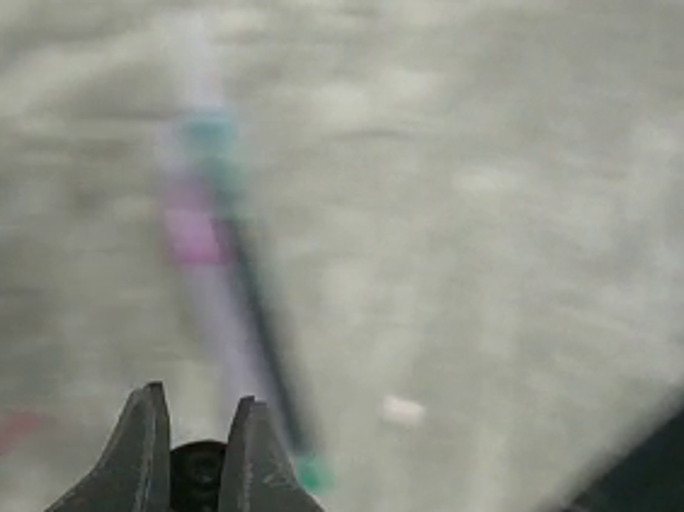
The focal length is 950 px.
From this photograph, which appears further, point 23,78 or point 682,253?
point 682,253

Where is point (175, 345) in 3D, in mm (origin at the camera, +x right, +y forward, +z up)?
(-45, 255, -24)

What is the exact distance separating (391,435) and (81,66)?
0.155m

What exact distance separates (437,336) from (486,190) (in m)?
0.054

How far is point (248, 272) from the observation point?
26.2cm

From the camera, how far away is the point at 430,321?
1.057 ft

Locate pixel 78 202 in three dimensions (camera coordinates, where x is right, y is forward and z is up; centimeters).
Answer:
(-6.6, 23.4, 1.3)

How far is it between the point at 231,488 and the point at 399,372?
0.705 feet

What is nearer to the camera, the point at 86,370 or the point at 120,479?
the point at 120,479

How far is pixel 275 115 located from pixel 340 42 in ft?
0.111

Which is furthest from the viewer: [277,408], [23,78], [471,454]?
[471,454]

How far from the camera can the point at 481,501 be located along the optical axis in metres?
0.344

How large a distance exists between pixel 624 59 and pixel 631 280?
0.291ft

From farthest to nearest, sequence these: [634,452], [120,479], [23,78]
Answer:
[634,452] > [23,78] > [120,479]

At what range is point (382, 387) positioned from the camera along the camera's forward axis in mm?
308

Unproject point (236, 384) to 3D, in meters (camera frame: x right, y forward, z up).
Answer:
(-0.030, 0.263, -0.036)

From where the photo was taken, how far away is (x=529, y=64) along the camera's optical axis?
35.1 cm

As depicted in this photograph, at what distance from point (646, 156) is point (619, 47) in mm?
47

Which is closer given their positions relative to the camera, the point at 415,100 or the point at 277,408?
the point at 277,408

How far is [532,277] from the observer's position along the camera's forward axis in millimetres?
358

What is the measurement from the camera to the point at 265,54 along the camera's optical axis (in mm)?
272

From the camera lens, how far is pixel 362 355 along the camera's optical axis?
0.302 metres

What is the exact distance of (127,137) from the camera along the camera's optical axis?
243mm
